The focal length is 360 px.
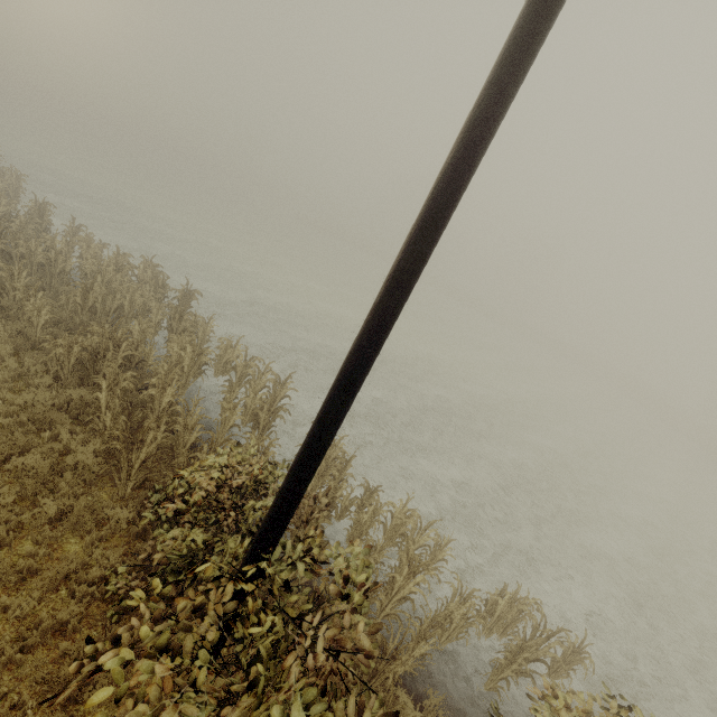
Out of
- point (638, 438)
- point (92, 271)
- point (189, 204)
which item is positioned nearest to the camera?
point (92, 271)

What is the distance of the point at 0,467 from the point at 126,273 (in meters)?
8.98

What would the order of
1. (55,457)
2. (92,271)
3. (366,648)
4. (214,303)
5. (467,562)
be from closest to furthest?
(366,648)
(55,457)
(467,562)
(92,271)
(214,303)

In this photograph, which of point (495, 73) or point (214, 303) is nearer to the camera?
point (495, 73)

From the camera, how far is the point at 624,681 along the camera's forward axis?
8891 mm

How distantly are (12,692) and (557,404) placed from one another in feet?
108

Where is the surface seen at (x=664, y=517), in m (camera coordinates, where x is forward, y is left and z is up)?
(18.94, -16.19, -8.37)

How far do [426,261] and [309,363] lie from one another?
47.4 feet

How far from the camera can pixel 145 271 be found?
14828 mm

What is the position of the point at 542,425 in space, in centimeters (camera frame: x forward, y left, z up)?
(2355, -1210, -438)

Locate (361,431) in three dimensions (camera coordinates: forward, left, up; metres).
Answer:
(13.73, -0.11, -2.81)

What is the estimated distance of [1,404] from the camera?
779 cm

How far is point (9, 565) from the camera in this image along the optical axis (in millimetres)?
5742

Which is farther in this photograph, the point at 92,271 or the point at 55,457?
the point at 92,271
